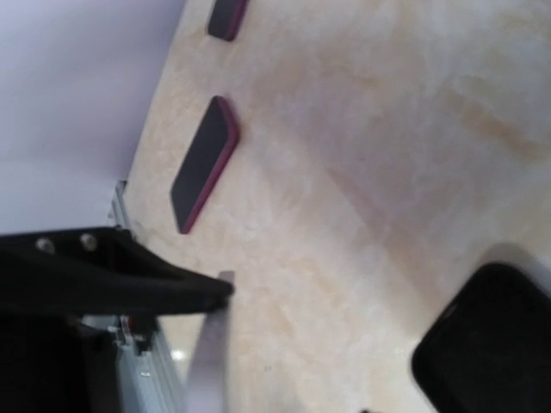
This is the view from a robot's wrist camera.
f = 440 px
more distant: the spot at (493, 52) or the spot at (34, 145): the spot at (34, 145)
sensor-to-spot at (114, 236) distance: 0.162 metres
deeper of the spot at (397, 331) and the spot at (321, 383): the spot at (321, 383)
line length the spot at (397, 331) to the spot at (114, 236): 0.157 metres
camera-nearest of the spot at (444, 296) and the spot at (214, 155): the spot at (444, 296)
distance from the spot at (214, 155) to the spot at (444, 296): 0.265 metres
